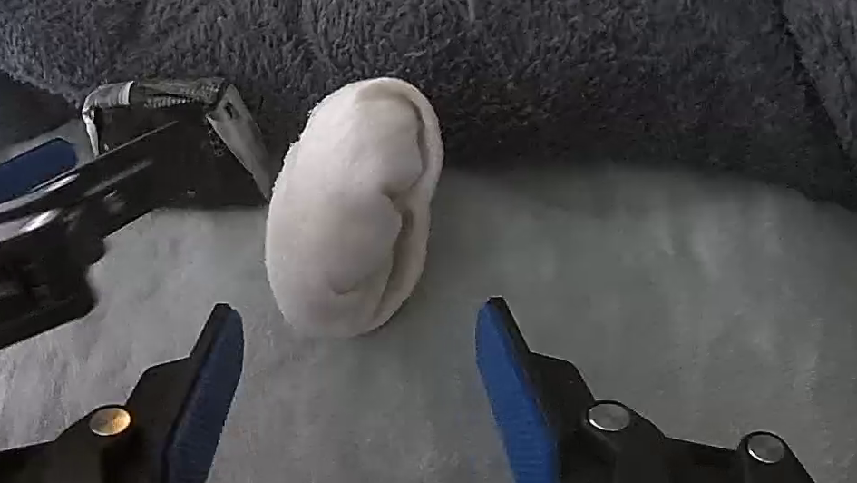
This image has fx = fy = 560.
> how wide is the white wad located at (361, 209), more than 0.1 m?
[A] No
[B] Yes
A
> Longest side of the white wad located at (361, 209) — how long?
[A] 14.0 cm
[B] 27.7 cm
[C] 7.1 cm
C
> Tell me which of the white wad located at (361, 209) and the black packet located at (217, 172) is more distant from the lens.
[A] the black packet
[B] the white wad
A
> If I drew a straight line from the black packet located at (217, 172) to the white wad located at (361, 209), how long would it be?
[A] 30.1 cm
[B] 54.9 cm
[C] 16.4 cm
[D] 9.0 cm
D
